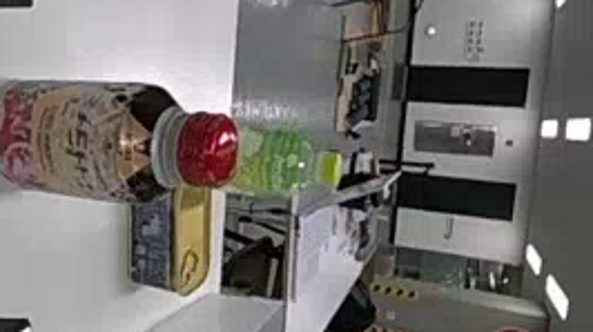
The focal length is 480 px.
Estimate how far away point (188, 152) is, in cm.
22.7
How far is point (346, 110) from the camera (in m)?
4.824
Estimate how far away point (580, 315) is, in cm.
508.5
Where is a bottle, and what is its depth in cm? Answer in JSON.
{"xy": [94, 139], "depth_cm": 22.9}
